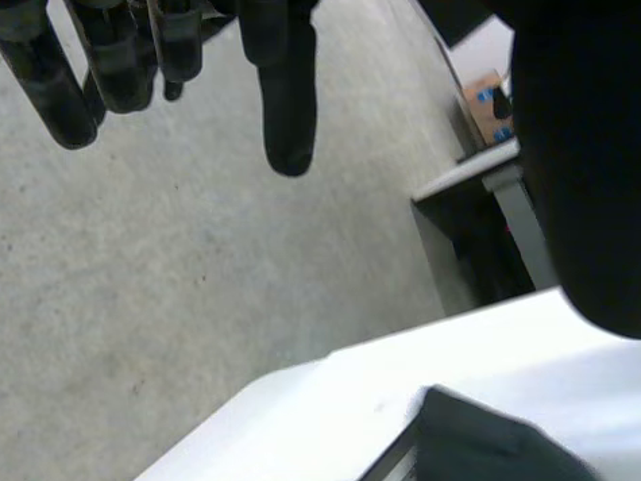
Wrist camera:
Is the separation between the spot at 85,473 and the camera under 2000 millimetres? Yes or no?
Yes.

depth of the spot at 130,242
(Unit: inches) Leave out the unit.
33.7

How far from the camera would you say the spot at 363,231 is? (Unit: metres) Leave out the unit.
1.471

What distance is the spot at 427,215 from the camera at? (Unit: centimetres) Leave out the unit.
185.2

